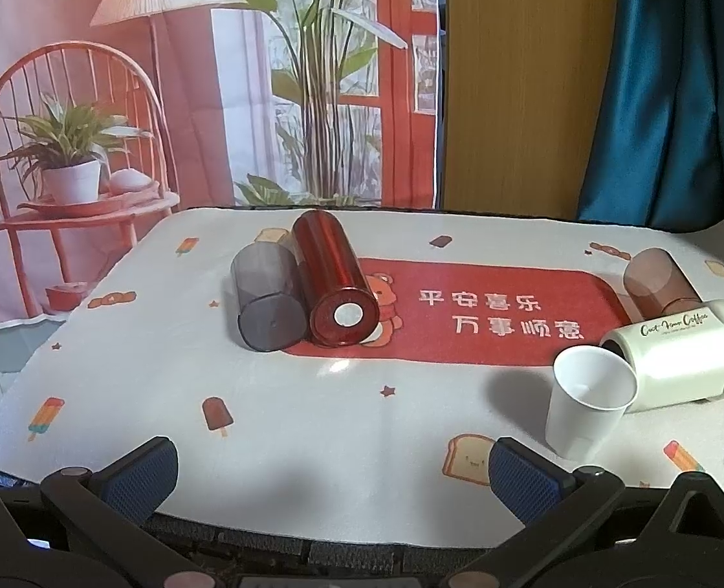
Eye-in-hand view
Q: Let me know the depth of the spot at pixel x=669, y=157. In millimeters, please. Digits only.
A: 576
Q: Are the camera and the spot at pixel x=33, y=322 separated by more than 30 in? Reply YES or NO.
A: YES.
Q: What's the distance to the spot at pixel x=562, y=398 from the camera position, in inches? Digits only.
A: 12
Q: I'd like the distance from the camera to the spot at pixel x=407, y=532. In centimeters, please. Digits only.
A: 28
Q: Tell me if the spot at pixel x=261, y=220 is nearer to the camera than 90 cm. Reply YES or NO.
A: YES.
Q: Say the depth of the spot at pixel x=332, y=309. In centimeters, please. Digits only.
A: 42
